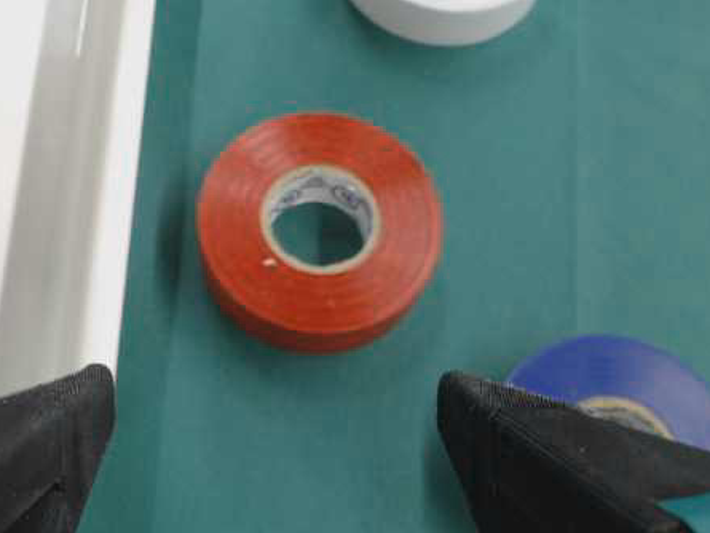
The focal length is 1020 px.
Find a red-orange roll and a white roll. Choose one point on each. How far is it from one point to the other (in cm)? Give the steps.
Red-orange roll: at (337, 160), depth ≈ 31.5 cm
White roll: at (433, 8), depth ≈ 33.6 cm
Difference in the image plane ≈ 6.4 cm
Depth difference = 33.6 − 31.5 = 2.1 cm
Straight-line distance = √(difference in the image plane² + depth difference²) = √(6.4² + 2.1²) = 6.7 cm
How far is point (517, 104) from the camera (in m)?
0.348
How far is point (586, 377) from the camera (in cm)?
29.5
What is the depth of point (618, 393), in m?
0.293
